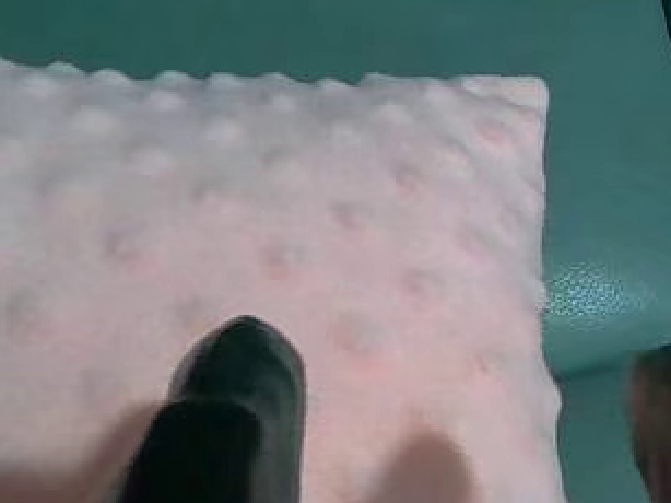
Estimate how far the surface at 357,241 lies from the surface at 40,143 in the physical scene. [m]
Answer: ~0.067 meters
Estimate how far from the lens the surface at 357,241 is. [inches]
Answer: ~7.4 inches
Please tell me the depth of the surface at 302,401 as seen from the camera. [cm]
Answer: ~11.4 centimeters
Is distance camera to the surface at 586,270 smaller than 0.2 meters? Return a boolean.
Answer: False
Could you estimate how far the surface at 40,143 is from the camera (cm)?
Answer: ~18.9 centimeters
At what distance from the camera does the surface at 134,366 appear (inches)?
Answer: ~6.2 inches
